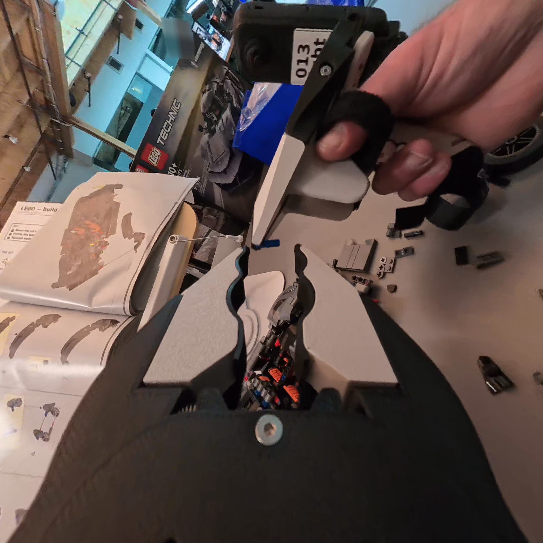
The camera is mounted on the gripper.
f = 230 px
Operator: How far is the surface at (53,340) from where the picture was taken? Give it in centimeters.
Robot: ~25.9 centimeters.
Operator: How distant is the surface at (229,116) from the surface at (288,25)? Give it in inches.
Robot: ~18.1 inches.
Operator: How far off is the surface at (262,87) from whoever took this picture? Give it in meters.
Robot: ~0.441 meters.
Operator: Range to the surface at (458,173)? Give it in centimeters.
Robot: ~15.5 centimeters.
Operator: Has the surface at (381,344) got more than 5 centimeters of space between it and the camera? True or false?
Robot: True.
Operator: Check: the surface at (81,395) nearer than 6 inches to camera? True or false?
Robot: False.
